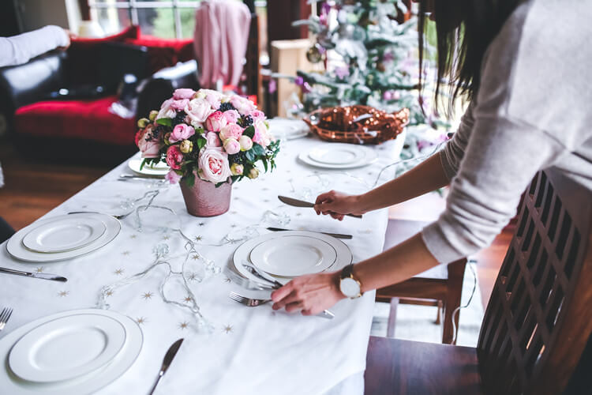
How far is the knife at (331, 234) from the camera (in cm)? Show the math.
Edge pixels: (266, 229), (352, 237)
Real span parallel to the image plane ~ 19.1 cm
Apparent span = sqrt((352 - 266)**2 + (237 - 229)**2) = 86 px
Focal length ~ 440 px
Distance = focal length * real span / apparent span = 440 * 19.1 / 86 = 97.7 cm
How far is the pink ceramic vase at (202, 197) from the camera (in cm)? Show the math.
Edge pixels: (179, 185), (232, 185)
Real span parallel to the image plane ~ 12.6 cm
Apparent span = 232 - 179 = 53 px
Distance = focal length * real span / apparent span = 440 * 12.6 / 53 = 104.6 cm
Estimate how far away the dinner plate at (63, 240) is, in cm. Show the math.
Edge pixels: (6, 251), (121, 223)
Real span parallel to the image plane ~ 24.8 cm
Apparent span = sqrt((121 - 6)**2 + (251 - 223)**2) = 118 px
Distance = focal length * real span / apparent span = 440 * 24.8 / 118 = 92.5 cm
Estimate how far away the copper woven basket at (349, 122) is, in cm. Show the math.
Edge pixels: (303, 119), (405, 127)
Real span parallel to the image plane ~ 36.7 cm
Apparent span = sqrt((405 - 303)**2 + (127 - 119)**2) = 102 px
Distance = focal length * real span / apparent span = 440 * 36.7 / 102 = 158.3 cm
